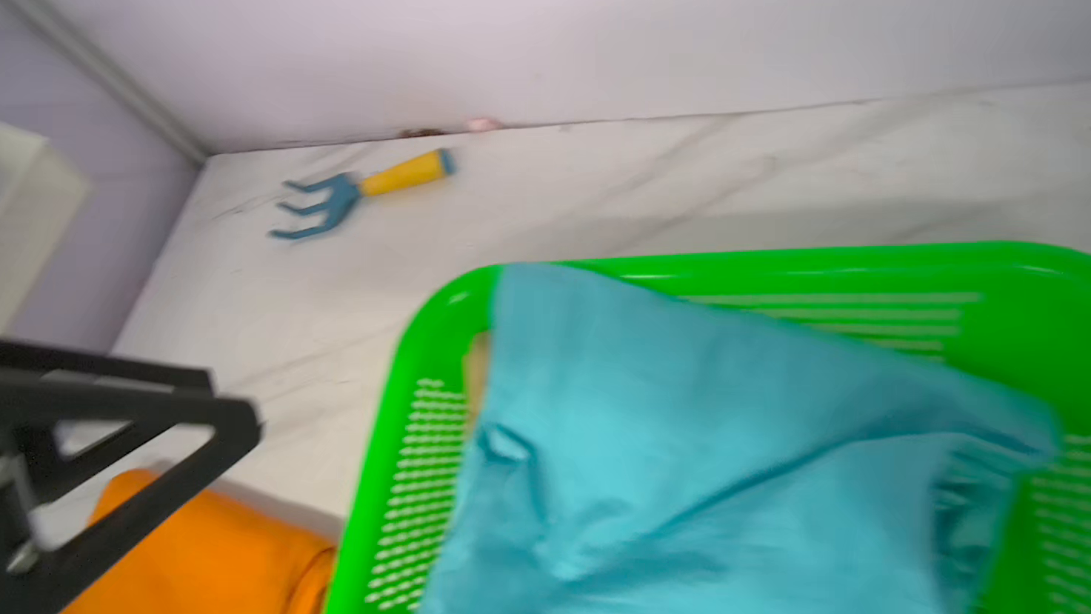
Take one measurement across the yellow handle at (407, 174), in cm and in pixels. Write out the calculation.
Actual size ≈ 10.5 cm
Endpoints: (361, 191), (452, 159)
Size in the image = sqrt((452 - 361)^2 + (191 - 159)^2) = 96 px
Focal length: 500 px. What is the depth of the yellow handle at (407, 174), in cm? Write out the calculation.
Distance from the camera = focal length * actual size / size in the image = 500 * 10.5 / 96 = 54.7 cm
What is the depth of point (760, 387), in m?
0.246
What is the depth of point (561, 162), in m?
0.461
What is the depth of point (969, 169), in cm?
33.2
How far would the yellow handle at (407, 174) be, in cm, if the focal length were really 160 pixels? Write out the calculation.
Distance from the camera = focal length * actual size / size in the image = 160 * 10.5 / 96 = 17.5 cm
